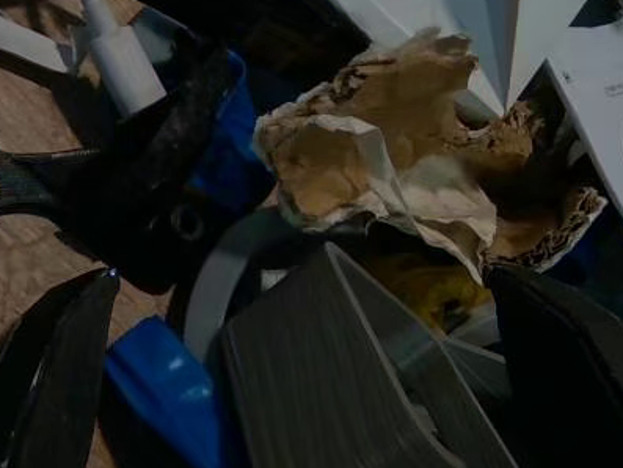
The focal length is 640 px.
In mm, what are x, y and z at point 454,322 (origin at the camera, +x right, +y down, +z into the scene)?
(31, 20, 147)

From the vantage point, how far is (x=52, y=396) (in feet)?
0.271

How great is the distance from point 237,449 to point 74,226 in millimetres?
52

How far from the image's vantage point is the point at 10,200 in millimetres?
113

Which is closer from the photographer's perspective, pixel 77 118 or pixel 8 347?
pixel 8 347

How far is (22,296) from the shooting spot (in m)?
0.114

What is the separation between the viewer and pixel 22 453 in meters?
0.067

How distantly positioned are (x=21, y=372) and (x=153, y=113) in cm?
6.1

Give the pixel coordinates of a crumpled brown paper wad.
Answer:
(393, 156)

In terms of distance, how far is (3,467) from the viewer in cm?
6.5

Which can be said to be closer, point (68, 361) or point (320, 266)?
point (68, 361)

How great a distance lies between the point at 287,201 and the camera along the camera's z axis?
0.363ft

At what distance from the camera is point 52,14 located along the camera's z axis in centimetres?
13.4

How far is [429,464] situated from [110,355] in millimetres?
54

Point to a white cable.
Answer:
(104, 32)

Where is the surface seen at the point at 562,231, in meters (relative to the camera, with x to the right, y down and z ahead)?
(0.061, -0.001, 0.163)

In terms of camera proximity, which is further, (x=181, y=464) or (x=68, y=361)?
(x=181, y=464)

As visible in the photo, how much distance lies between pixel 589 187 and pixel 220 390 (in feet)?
0.345

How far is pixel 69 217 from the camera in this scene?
0.396 feet
